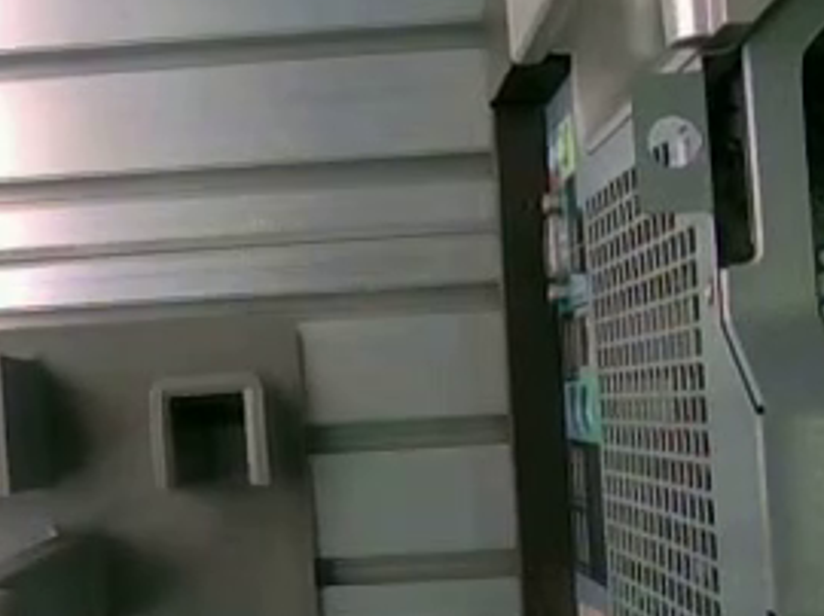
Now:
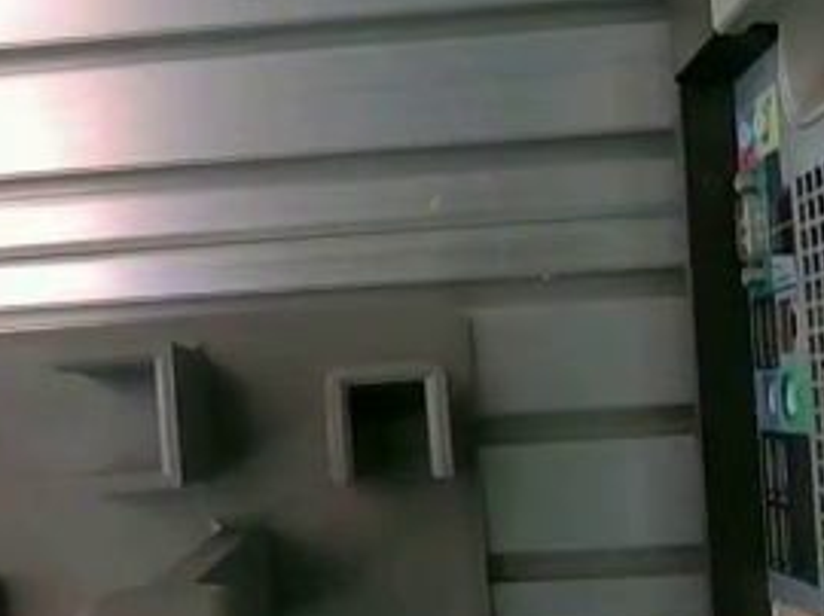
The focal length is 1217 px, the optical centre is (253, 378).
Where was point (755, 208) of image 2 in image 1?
[559, 228]
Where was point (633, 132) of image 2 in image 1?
[457, 153]
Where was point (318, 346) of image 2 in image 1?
[145, 358]
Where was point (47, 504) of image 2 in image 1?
out of view
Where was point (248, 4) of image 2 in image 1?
[90, 26]
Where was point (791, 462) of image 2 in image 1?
[588, 469]
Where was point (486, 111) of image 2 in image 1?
[317, 132]
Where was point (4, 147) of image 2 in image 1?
out of view
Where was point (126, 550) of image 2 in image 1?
out of view
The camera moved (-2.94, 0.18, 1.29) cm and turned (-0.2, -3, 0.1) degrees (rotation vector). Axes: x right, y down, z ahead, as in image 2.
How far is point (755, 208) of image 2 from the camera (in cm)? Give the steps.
Match in image 1: (559, 228)
Lens distortion: small
With the camera's turn undone = (559, 228) rotated by (0.2, 3, -0.1) degrees = (628, 221)
Shift in x = 628 - 755 = -127 px
Pixels from centre = 628 - 253 = 375 px
Depth = (focal length * move right - pixels from centre * move ahead) / shift = (1217 * (-2.94) - 375 * 1.29) / (-127) = (-3577.98 - 483.75) / (-127) = -4061.73 / (-127) = 32.0 cm
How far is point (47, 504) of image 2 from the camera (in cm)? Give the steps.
Match in image 1: out of view, so can't triangulate
Depth by eye ≈ 35.6 cm
